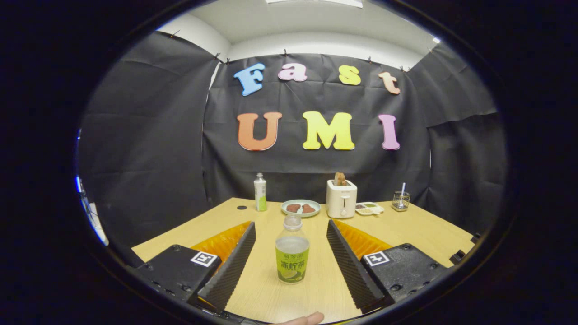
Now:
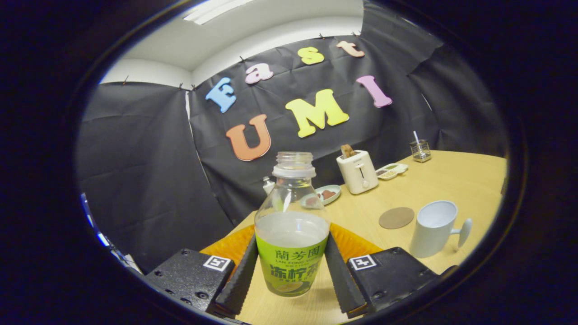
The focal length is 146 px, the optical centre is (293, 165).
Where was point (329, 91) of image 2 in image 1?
[349, 116]
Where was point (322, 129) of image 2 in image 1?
[326, 148]
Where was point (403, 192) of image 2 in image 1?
[369, 229]
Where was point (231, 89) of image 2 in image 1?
[261, 77]
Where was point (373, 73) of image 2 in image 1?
[397, 114]
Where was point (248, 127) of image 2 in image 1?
[260, 119]
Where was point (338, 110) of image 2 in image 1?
[348, 137]
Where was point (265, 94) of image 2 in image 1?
[290, 95]
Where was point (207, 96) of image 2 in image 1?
[236, 75]
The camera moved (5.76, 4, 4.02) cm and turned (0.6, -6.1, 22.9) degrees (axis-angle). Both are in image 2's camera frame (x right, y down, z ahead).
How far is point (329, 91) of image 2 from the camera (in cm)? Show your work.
Same point in image 1: (349, 116)
Lens distortion: too large to triangulate
Depth ≈ 79.0 cm
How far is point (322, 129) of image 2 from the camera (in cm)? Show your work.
Same point in image 1: (326, 148)
Lens distortion: too large to triangulate
Depth ≈ 81.2 cm
